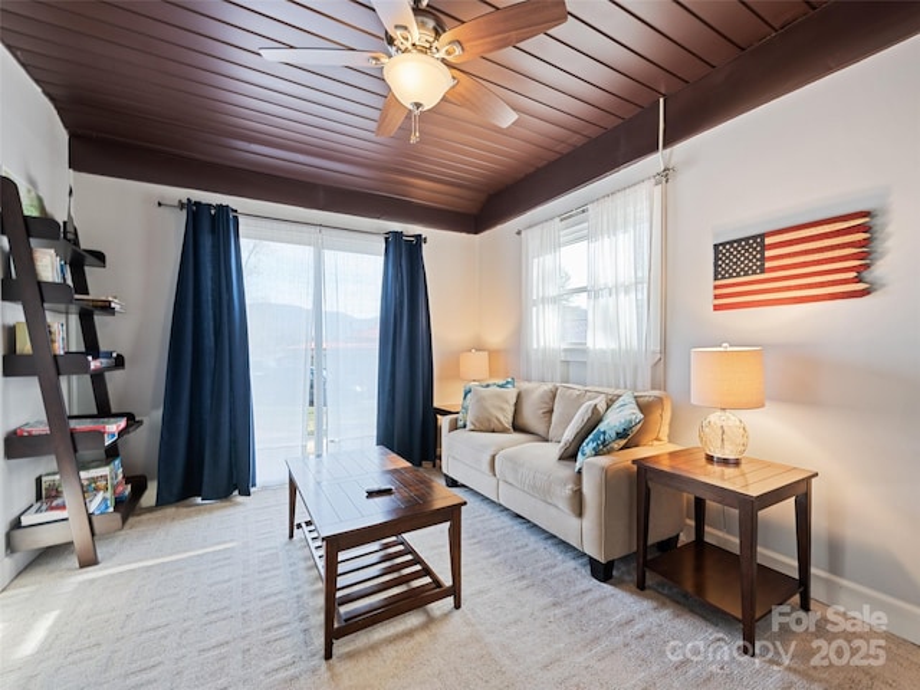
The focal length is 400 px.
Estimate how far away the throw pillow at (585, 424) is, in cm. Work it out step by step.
Endpoints: (602, 395), (558, 459)
Actual span ≈ 46.7 cm
Span in pixels = √((602 − 558)² + (459 − 395)²) = 78 px
Distance from the camera = focal length × actual span ÷ span in pixels = 400 × 46.7 ÷ 78 = 239.5 cm
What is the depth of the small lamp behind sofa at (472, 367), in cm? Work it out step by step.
Endpoints: (473, 349), (473, 381)
Actual span ≈ 32.8 cm
Span in pixels = 381 − 349 = 32 px
Distance from the camera = focal length × actual span ÷ span in pixels = 400 × 32.8 ÷ 32 = 410.0 cm
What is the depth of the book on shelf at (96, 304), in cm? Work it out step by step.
Endpoints: (75, 302), (123, 306)
Actual span ≈ 30.5 cm
Span in pixels = √((123 − 75)² + (306 − 302)²) = 48 px
Distance from the camera = focal length × actual span ÷ span in pixels = 400 × 30.5 ÷ 48 = 254.2 cm
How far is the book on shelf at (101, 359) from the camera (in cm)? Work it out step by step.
Endpoints: (88, 362), (119, 356)
Actual span ≈ 20.8 cm
Span in pixels = √((119 − 88)² + (362 − 356)²) = 32 px
Distance from the camera = focal length × actual span ÷ span in pixels = 400 × 20.8 ÷ 32 = 260.0 cm
